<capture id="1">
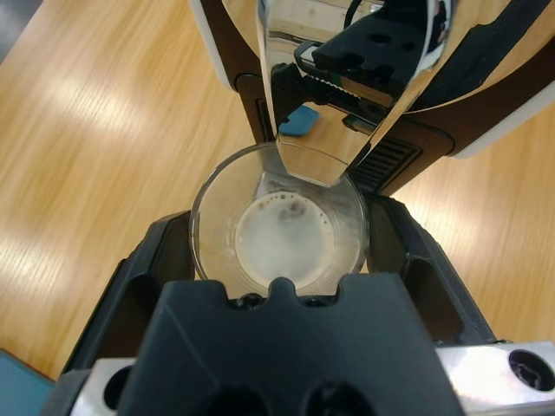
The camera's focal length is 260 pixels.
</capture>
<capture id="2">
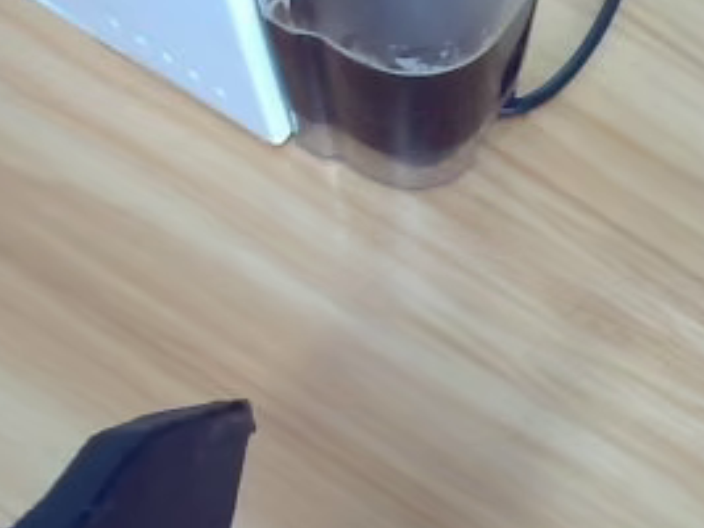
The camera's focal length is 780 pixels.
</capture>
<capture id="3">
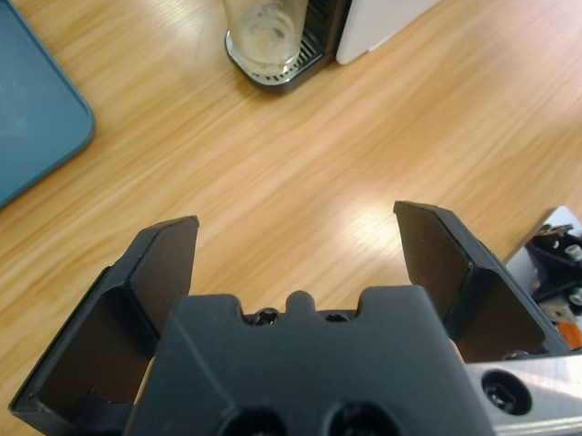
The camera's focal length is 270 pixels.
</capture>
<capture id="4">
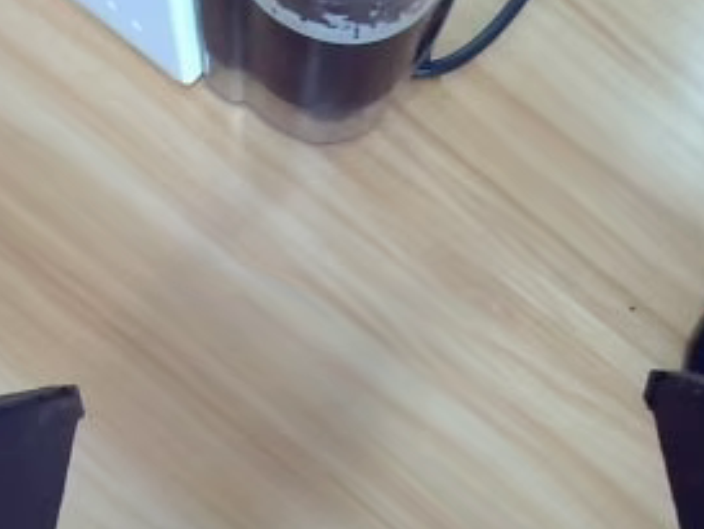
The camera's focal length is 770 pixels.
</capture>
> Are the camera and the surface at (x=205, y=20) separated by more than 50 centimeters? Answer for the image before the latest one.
No
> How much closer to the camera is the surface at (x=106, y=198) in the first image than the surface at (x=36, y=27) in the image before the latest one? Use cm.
7.4
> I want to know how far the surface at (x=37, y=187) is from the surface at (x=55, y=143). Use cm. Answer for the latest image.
1.9
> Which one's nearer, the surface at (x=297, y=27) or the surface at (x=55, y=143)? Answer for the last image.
surface at (x=297, y=27)
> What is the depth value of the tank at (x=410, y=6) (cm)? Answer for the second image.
24.3
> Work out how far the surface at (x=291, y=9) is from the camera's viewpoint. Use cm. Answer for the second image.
26.8
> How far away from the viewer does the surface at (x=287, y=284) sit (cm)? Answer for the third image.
26.2
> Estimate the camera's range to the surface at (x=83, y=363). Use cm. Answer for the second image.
32.0
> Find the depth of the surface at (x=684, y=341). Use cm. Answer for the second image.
31.0
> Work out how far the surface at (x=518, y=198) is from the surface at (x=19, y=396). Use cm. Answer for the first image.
43.1
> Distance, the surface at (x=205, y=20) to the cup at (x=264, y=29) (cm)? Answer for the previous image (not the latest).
13.3
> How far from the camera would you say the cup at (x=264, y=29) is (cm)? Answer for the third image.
22.3
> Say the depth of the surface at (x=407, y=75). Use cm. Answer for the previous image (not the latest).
31.6
